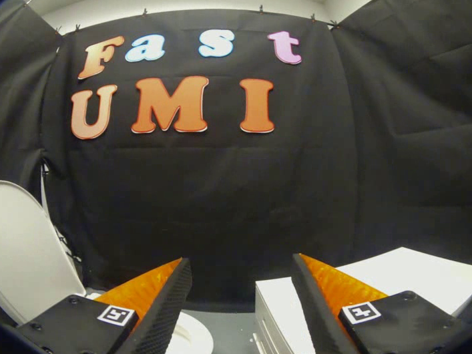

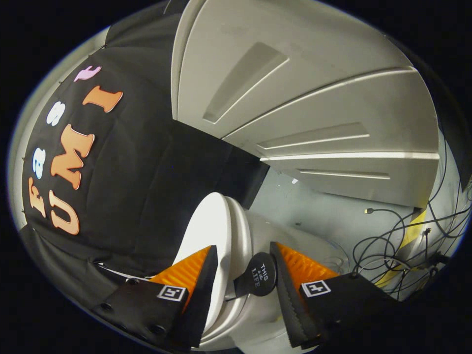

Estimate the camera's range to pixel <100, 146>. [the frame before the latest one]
1031 mm
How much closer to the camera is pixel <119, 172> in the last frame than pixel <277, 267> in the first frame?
300 mm
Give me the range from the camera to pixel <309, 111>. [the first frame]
1057 mm
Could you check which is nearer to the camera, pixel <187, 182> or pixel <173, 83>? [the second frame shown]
Pixel <173, 83>
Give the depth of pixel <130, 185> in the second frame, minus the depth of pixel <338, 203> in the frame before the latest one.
-235 mm
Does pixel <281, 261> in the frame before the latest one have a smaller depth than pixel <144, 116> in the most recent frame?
Nope
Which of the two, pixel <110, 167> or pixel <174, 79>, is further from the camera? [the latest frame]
Pixel <110, 167>
